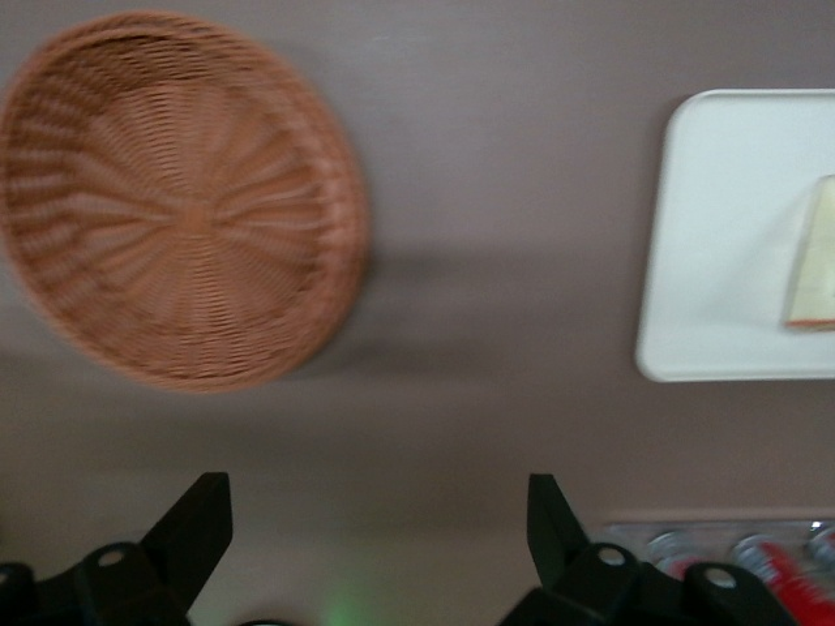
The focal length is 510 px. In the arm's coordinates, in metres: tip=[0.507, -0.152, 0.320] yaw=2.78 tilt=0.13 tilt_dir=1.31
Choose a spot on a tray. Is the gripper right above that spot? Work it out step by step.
Tray: pixel (716, 234)
Spot straight below the gripper: (400, 276)
Error right in the image ≈ 0.289 m
Error up in the image ≈ 0.036 m
Image right, in the arm's axes = (cos(yaw), sin(yaw)) = (cos(2.78), sin(2.78)) = (-0.935, 0.354)
Image up, in the arm's axes = (-sin(yaw), cos(yaw)) = (-0.354, -0.935)
Move = error right × image right + error up × image up = 0.289 × (-0.935, 0.354) + 0.036 × (-0.354, -0.935) = (-0.283, 0.069) m
Target = tip + move = (0.507, -0.152) + (-0.283, 0.069) = (0.224, -0.083) m
Distance to move = √((-0.283)² + 0.069²) = 0.291 m
Lined up (within 0.02 m)? 0.291 ≥ 0.02, so no
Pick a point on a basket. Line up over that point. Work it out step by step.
Basket: pixel (178, 196)
Spot straight below the gripper: (400, 276)
Error right in the image ≈ -0.188 m
Error up in the image ≈ 0.075 m
Image right, in the arm's axes = (cos(yaw), sin(yaw)) = (cos(2.78), sin(2.78)) = (-0.935, 0.354)
Image up, in the arm's axes = (-sin(yaw), cos(yaw)) = (-0.354, -0.935)
Move = error right × image right + error up × image up = -0.188 × (-0.935, 0.354) + 0.075 × (-0.354, -0.935) = (0.149, -0.137) m
Target = tip + move = (0.507, -0.152) + (0.149, -0.137) = (0.656, -0.289) m
Distance to move = √(0.149² + (-0.137)²) = 0.202 m
Lined up before moving (within 0.02 m)? 0.202 ≥ 0.02, so no
